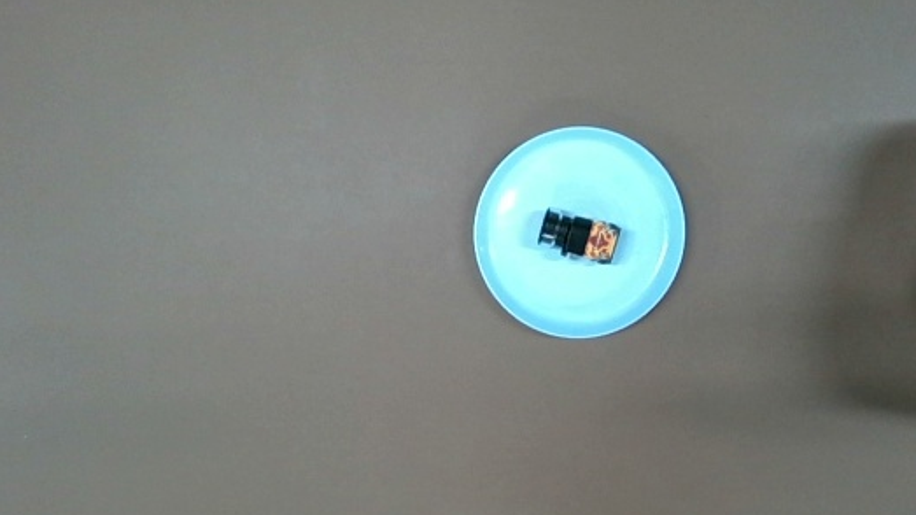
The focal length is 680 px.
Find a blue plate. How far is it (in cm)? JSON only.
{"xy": [592, 174], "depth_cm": 60.5}
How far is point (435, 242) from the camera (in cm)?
63.3
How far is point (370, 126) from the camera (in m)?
0.62
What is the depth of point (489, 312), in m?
0.64
